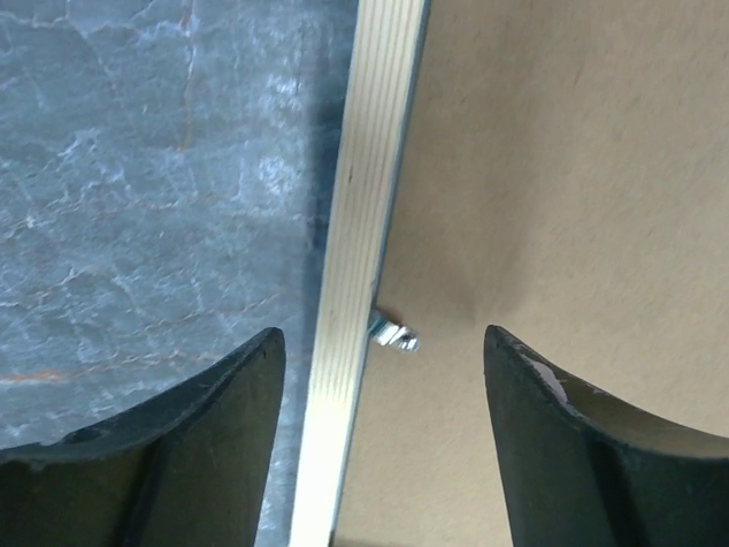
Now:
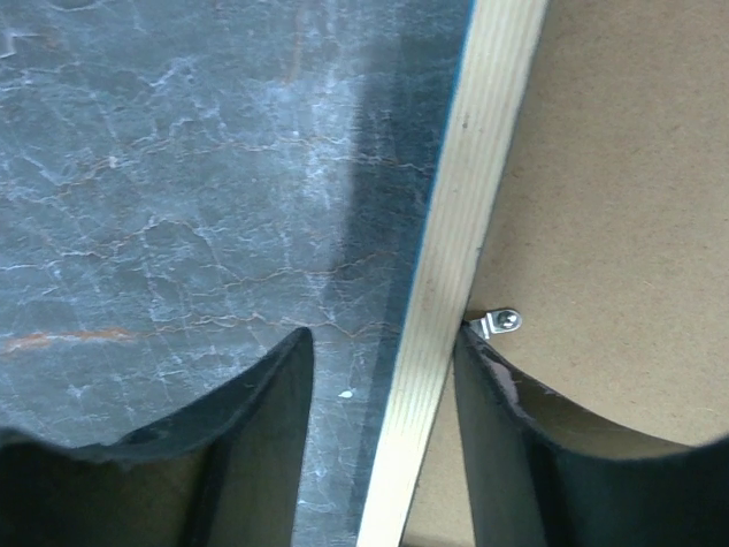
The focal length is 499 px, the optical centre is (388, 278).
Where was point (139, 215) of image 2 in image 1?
[60, 269]
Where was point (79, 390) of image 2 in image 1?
[17, 430]
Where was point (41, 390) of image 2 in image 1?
out of view
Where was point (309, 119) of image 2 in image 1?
[206, 180]
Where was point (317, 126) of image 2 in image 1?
[213, 185]
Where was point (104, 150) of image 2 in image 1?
[20, 212]
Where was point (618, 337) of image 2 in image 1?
hidden
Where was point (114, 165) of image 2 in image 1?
[31, 225]
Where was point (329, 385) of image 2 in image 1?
hidden
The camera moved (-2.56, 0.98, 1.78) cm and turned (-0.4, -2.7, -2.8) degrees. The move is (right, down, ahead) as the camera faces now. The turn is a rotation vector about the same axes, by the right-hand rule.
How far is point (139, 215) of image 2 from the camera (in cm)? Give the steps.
Same point in image 1: (60, 269)
Lens distortion: small
Without the rotation = (60, 269) rotated by (0.4, 2.7, 2.8) degrees = (93, 251)
Parallax in x = 93 - 139 = -46 px
Pixels from centre = 93 - 388 = -295 px
Depth = (focal length * move right - pixels from centre * move ahead) / parallax = (499 * (-2.56) - (-295) * 1.78) / (-46) = (-1277.44 - (-525.1)) / (-46) = -752.34 / (-46) = 16.4 cm
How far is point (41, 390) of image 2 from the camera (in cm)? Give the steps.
Same point in image 1: out of view, so can't triangulate
Depth ~ 19.4 cm
